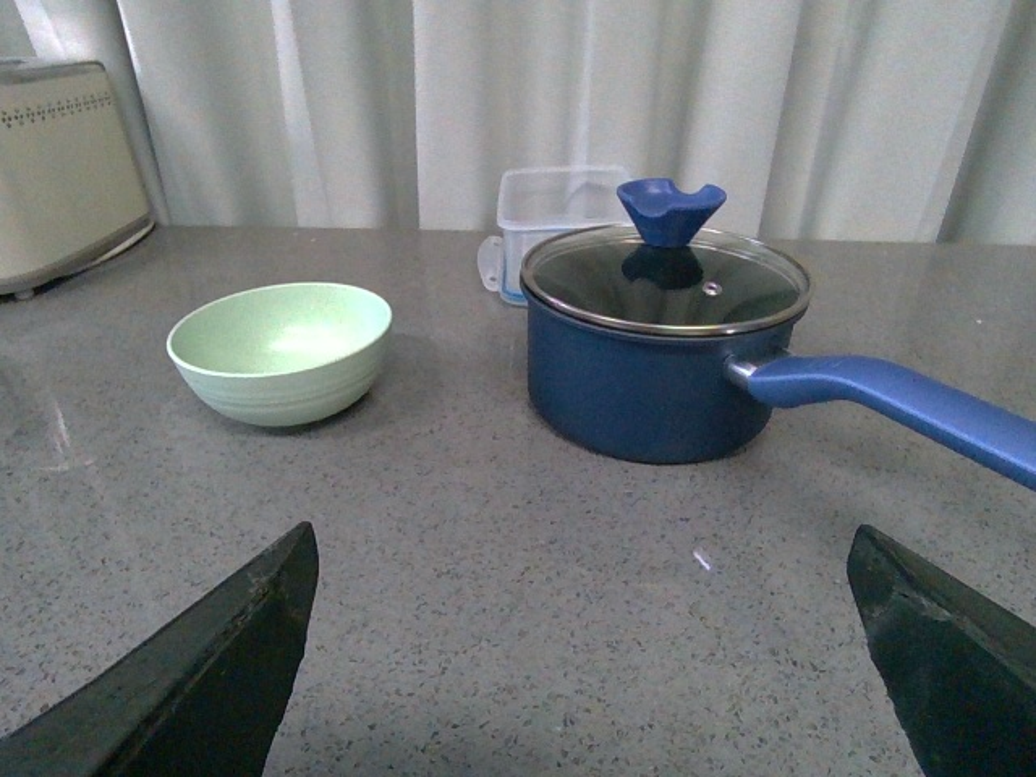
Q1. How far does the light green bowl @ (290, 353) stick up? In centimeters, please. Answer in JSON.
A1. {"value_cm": 5.4}

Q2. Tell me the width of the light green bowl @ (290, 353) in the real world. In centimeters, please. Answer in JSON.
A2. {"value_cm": 11.4}

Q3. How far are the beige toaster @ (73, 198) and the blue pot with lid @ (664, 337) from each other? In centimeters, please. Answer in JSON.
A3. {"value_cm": 60.3}

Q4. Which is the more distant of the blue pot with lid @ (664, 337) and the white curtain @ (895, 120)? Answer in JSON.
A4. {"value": "white curtain"}

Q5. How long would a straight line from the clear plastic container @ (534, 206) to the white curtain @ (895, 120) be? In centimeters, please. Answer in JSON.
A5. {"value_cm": 38.0}

